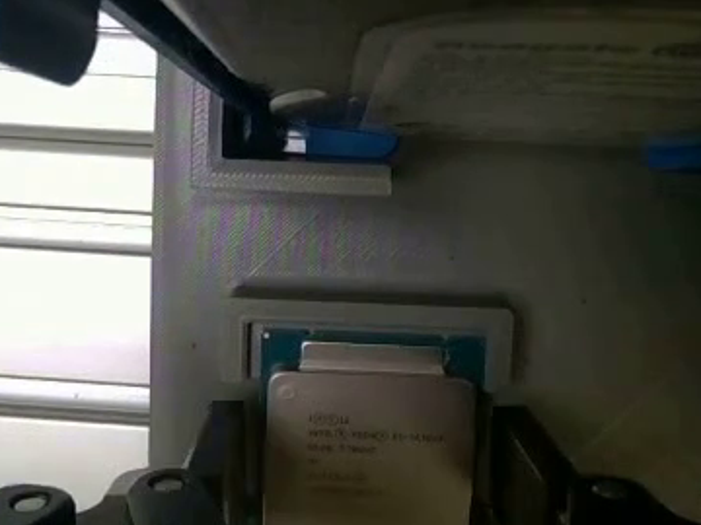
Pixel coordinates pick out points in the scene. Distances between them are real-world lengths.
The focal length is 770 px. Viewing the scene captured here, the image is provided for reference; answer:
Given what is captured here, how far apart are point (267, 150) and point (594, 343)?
0.082 meters

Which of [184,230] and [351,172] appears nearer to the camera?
[351,172]

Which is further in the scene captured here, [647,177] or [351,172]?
[647,177]

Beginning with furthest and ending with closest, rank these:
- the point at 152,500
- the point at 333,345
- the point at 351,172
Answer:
the point at 333,345
the point at 351,172
the point at 152,500

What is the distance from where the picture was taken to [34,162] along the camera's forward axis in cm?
16.5

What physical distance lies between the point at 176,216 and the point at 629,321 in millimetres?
99

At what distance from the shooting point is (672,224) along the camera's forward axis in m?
0.164

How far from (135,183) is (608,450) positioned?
118 millimetres

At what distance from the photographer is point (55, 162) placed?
16.5cm

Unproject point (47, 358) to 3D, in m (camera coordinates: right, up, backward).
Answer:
(-0.069, -0.022, -0.172)

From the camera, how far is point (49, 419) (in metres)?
0.175

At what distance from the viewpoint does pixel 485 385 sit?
15.8 centimetres

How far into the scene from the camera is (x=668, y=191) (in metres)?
0.163

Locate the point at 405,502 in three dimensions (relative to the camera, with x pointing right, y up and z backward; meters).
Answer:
(0.011, -0.047, -0.155)

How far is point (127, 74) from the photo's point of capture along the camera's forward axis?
16.2 centimetres

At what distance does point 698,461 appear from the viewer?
17.2 cm

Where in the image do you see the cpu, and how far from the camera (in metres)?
(367, 459), 0.154 metres
